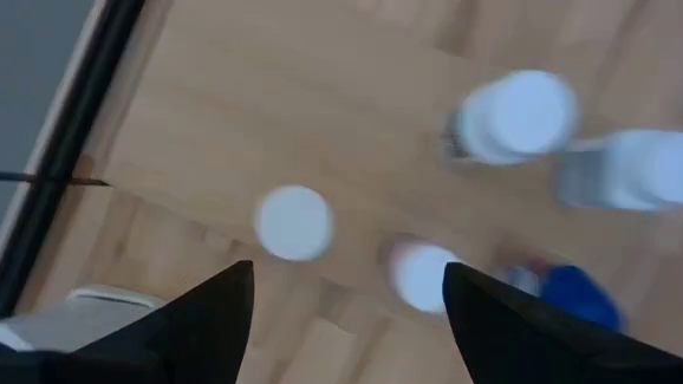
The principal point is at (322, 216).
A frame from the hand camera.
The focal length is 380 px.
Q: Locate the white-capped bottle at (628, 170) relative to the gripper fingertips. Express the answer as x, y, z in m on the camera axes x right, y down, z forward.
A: (0.168, -0.046, 0.111)
